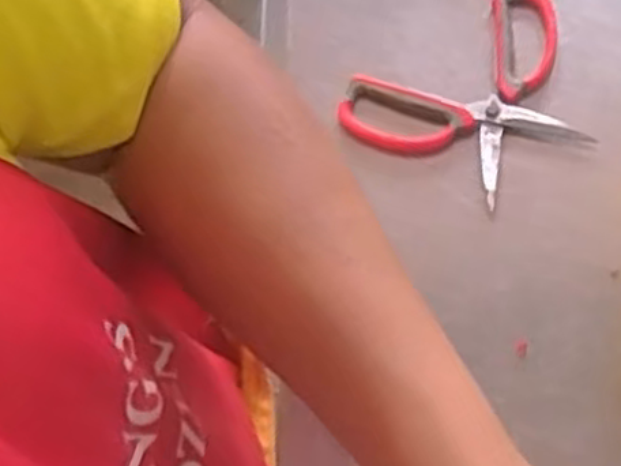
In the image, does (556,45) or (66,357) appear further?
(556,45)

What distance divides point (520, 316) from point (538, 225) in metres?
0.053

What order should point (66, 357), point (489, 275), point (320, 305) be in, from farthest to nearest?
point (489, 275)
point (320, 305)
point (66, 357)

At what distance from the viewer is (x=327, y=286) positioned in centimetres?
29.3

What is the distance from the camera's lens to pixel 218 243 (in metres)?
0.318

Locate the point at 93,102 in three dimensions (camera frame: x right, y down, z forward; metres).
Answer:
(-0.069, -0.042, 0.304)

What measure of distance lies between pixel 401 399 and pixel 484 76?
31.9 cm

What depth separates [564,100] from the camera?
0.531 metres

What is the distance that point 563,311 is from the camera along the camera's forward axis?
1.607 feet

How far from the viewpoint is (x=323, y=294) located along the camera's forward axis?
0.961 feet

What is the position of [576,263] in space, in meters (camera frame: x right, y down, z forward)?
(0.147, 0.017, 0.495)

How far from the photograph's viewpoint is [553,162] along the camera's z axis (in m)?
0.517

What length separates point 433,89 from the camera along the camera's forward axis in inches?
21.68

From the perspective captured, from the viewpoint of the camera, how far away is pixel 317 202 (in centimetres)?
30.7

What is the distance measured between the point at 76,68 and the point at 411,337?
132mm

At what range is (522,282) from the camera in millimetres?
499

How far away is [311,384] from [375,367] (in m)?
0.033

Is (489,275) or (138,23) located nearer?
(138,23)

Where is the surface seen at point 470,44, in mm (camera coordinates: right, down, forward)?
(99, -117, 557)

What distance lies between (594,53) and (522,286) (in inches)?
6.08

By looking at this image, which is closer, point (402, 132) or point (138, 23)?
point (138, 23)

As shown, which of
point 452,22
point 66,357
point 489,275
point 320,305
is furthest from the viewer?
point 452,22

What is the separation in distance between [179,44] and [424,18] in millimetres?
278
